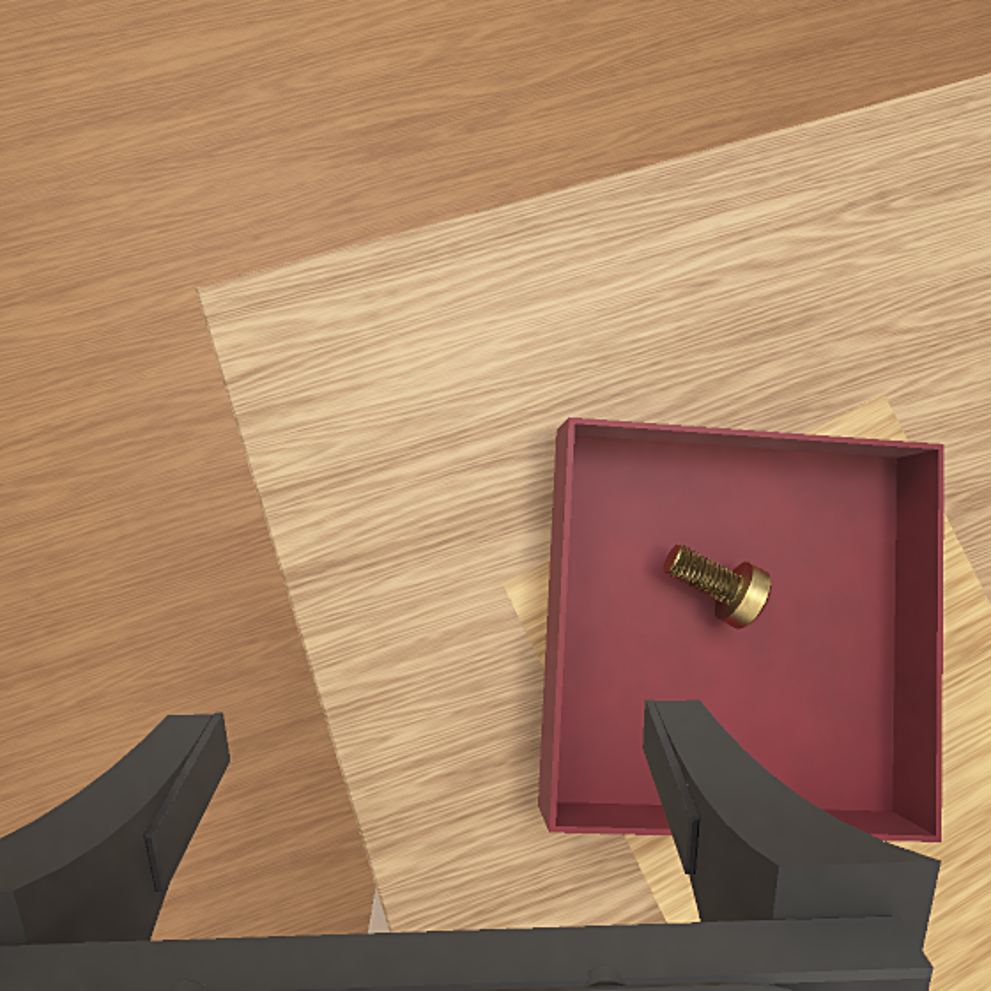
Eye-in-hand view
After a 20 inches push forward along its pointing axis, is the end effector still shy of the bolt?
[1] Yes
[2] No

[2] No

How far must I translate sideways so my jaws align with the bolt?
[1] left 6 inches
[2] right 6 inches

[2] right 6 inches

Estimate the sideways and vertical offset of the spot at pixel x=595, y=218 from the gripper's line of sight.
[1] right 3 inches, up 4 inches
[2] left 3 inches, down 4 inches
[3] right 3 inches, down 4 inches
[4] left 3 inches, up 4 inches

[1] right 3 inches, up 4 inches

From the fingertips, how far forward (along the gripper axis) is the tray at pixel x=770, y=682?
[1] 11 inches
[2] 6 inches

[1] 11 inches

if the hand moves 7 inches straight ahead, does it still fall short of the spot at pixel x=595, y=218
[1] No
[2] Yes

[2] Yes

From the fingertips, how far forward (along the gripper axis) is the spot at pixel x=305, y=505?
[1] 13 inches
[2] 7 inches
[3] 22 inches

[1] 13 inches

